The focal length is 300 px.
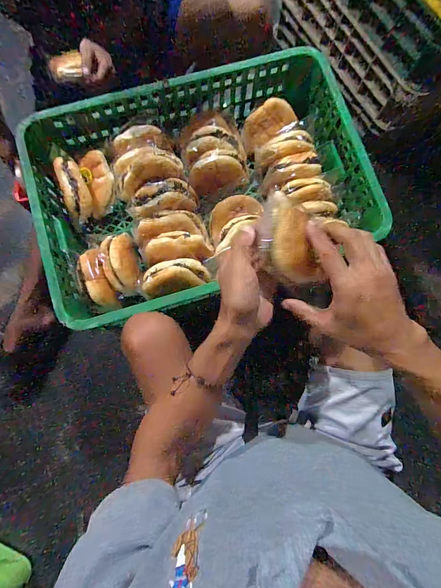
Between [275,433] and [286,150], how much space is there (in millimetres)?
563

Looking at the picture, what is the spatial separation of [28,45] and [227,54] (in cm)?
40.9

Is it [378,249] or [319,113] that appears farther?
[319,113]

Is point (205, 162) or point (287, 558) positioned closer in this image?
point (287, 558)

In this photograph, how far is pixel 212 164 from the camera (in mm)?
591

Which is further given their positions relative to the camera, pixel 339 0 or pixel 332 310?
pixel 339 0

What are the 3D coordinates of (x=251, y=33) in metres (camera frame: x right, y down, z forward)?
(0.069, -0.581, 0.661)

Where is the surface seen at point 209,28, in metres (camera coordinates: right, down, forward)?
(-0.025, -0.593, 0.661)

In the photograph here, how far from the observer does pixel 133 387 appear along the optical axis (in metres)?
0.45

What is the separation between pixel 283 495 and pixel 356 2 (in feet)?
3.53

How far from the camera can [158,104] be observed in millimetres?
599

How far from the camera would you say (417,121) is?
758mm

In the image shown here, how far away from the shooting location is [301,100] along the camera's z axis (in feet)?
2.12

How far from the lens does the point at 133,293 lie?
2.013ft

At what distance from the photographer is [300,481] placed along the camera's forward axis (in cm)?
32.7

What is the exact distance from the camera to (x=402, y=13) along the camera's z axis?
26.57 inches

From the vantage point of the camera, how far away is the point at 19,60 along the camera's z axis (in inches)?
20.36

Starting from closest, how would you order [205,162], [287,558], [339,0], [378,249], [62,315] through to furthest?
[287,558]
[378,249]
[62,315]
[205,162]
[339,0]

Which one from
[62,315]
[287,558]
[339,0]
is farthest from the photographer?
[339,0]

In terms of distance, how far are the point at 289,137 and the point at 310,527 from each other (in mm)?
653

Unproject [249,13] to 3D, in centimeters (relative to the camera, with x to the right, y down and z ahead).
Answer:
(6.2, -60.3, 63.6)

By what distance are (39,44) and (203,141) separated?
334 millimetres

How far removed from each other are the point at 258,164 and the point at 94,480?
633mm
